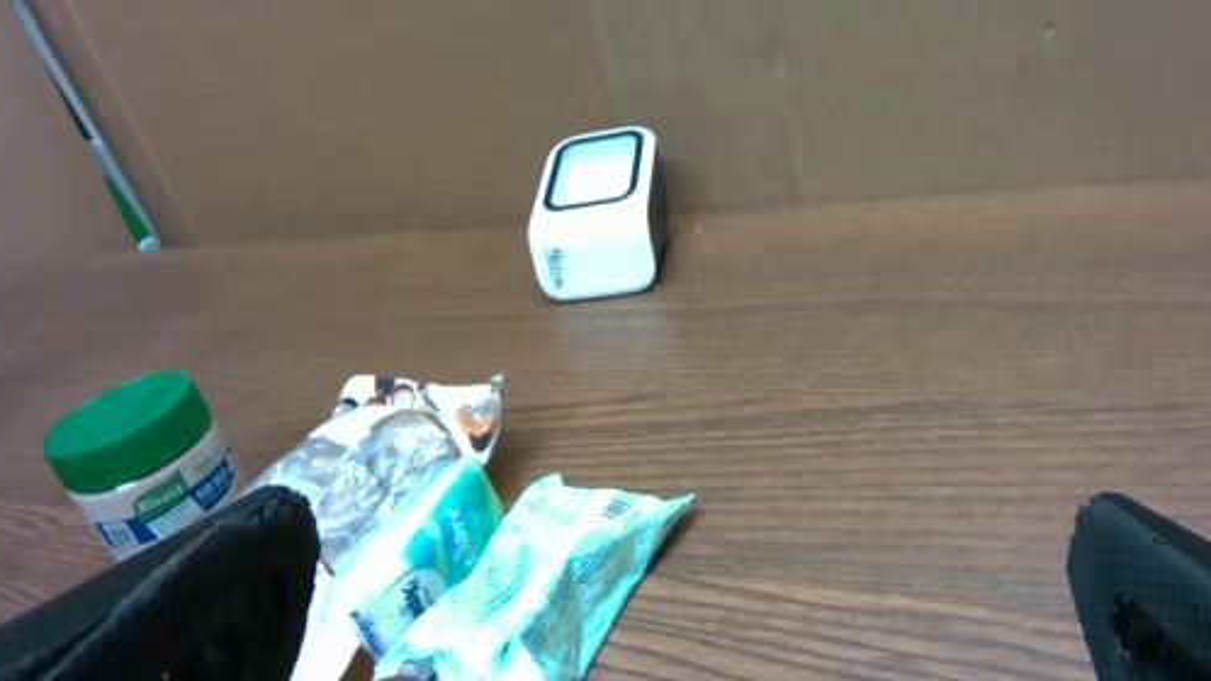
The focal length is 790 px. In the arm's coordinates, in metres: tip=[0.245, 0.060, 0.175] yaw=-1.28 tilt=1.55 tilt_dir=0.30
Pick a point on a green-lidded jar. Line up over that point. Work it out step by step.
Green-lidded jar: pixel (139, 460)
Where the gripper would land: below the picture
Offset right in the picture ≈ -0.294 m
Offset up in the picture ≈ 0.212 m
Picture right, in the arm's axes = (cos(yaw), sin(yaw)) = (cos(-1.28), sin(-1.28)) = (0.287, -0.958)
Picture up, in the arm's axes = (-sin(yaw), cos(yaw)) = (0.958, 0.287)
Move = offset right × picture right + offset up × picture up = -0.294 × (0.287, -0.958) + 0.212 × (0.958, 0.287) = (0.119, 0.342) m
Target = tip + move = (0.245, 0.060) + (0.119, 0.342) = (0.364, 0.402) m
Distance to move = √(0.119² + 0.342²) = 0.362 m
Lined up already (within 0.02 m)? 0.362 ≥ 0.02, so no
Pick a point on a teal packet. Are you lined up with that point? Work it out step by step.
Teal packet: pixel (519, 623)
Where the gripper would land: below the picture
Offset right in the picture ≈ -0.097 m
Offset up in the picture ≈ 0.120 m
Picture right, in the arm's axes = (cos(yaw), sin(yaw)) = (cos(-1.28), sin(-1.28)) = (0.287, -0.958)
Picture up, in the arm's axes = (-sin(yaw), cos(yaw)) = (0.958, 0.287)
Move = offset right × picture right + offset up × picture up = -0.097 × (0.287, -0.958) + 0.120 × (0.958, 0.287) = (0.087, 0.127) m
Target = tip + move = (0.245, 0.060) + (0.087, 0.127) = (0.332, 0.187) m
Distance to move = √(0.087² + 0.127²) = 0.154 m
Lined up (within 0.02 m)? 0.154 ≥ 0.02, so no
